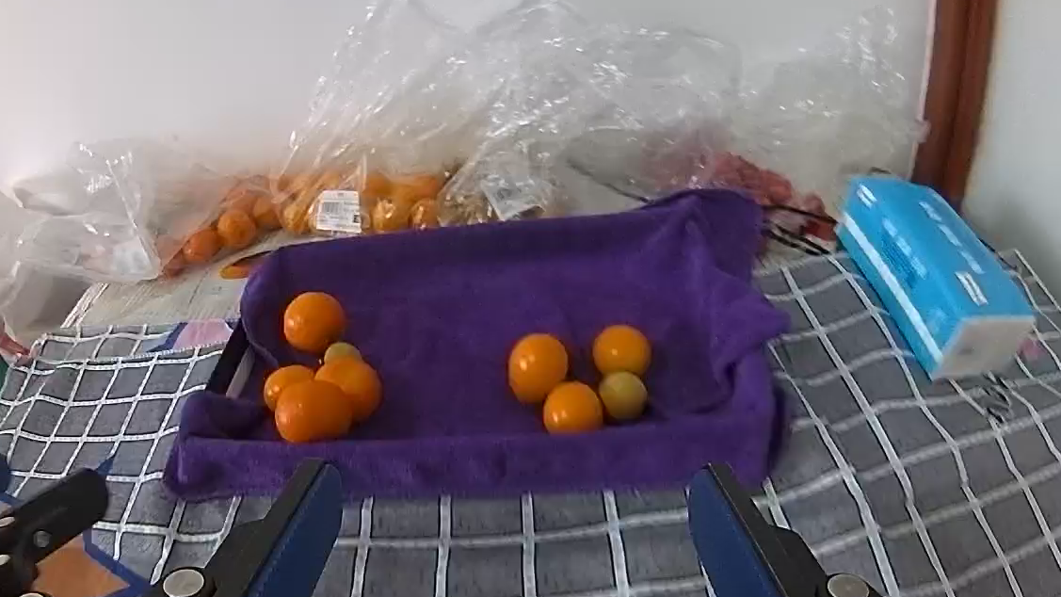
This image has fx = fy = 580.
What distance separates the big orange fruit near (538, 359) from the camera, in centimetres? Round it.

It's about 31 cm away.

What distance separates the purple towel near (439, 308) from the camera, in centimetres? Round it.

It's about 41 cm away.

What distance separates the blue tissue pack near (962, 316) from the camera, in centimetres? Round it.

It's about 27 cm away.

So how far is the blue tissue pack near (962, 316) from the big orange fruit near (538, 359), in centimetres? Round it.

Best guess: 25 cm.

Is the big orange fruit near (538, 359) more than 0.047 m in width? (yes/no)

no

